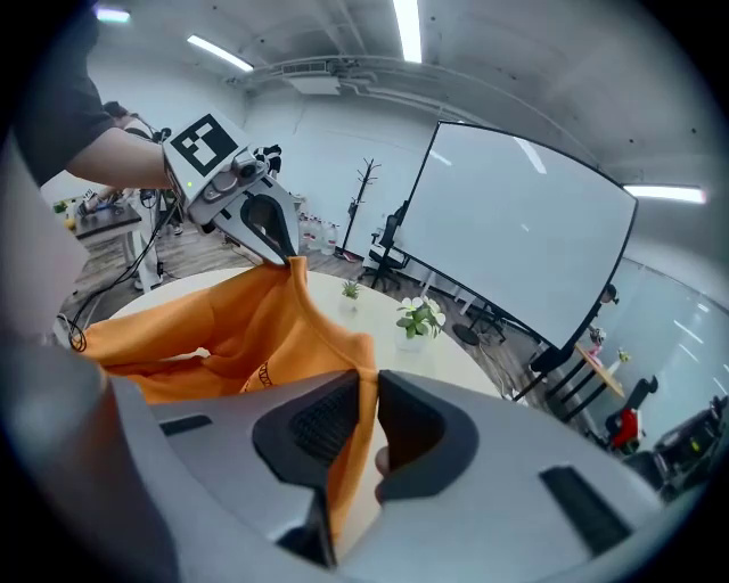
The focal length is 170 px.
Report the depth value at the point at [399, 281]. About 115.5 in
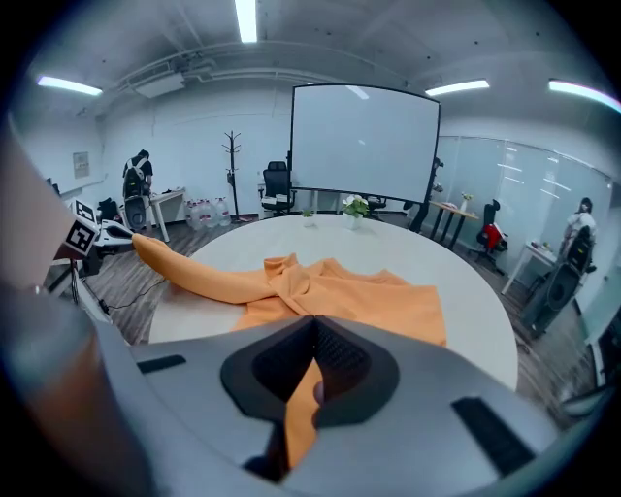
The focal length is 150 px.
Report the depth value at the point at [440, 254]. About 19.1 in
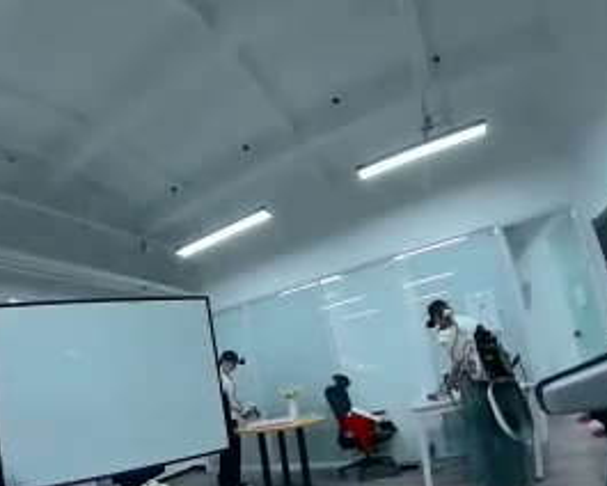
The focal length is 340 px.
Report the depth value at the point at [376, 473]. About 130.5 in
